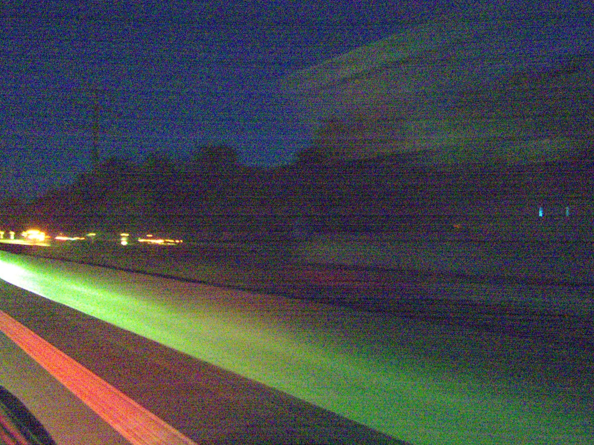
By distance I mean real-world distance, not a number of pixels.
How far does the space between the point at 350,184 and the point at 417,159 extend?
5.98m

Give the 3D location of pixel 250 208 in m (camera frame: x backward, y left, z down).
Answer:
(-39.97, 4.93, -1.41)

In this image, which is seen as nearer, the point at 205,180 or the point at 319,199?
the point at 319,199

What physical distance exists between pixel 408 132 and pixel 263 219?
1352 inches

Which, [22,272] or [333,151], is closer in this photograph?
[22,272]

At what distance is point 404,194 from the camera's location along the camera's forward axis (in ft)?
90.1

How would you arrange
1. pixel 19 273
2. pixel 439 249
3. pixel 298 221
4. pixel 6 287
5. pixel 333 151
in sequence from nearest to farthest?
pixel 6 287 → pixel 19 273 → pixel 439 249 → pixel 298 221 → pixel 333 151

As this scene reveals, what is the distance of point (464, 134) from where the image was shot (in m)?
3.69

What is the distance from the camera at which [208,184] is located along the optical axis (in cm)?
5095

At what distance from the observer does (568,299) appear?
2.52m

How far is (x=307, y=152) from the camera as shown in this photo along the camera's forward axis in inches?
1752

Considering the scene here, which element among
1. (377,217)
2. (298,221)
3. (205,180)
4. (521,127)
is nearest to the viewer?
(521,127)

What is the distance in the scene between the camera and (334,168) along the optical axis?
36.5 meters

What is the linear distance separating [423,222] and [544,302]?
23826mm

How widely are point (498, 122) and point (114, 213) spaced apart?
6125 centimetres

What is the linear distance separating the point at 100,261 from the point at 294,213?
28.2 meters

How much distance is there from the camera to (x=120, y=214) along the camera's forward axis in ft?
177

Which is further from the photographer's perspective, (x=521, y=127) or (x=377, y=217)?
(x=377, y=217)

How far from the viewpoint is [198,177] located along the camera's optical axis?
187ft

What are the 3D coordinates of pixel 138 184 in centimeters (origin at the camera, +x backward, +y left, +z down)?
(-6138, 2589, -600)

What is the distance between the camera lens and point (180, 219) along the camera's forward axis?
53.0 meters

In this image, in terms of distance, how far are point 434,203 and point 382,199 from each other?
4.18 meters

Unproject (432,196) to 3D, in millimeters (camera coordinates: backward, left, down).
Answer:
(-25299, -9386, -1733)
